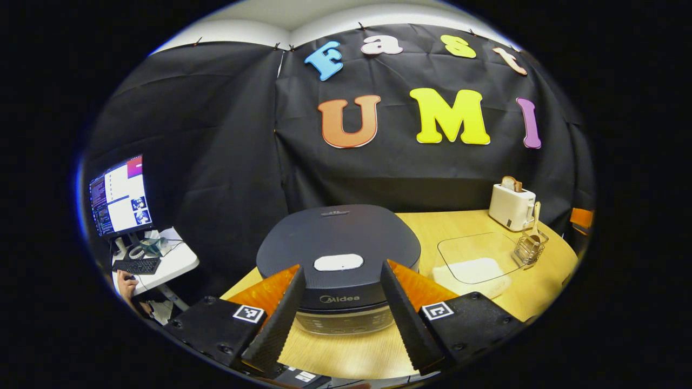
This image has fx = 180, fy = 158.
Which is more close to camera, point x=489, y=200 or point x=279, y=130?
point x=489, y=200
Compute the depth of point x=278, y=262 in camera coordinates. I need it in centimeters.
15.1
Need the closer of point x=396, y=234 and point x=364, y=190 to the camera.
point x=396, y=234
Would point x=458, y=188 be more than 130 centimetres from the camera in this shot? Reply YES or NO.
NO
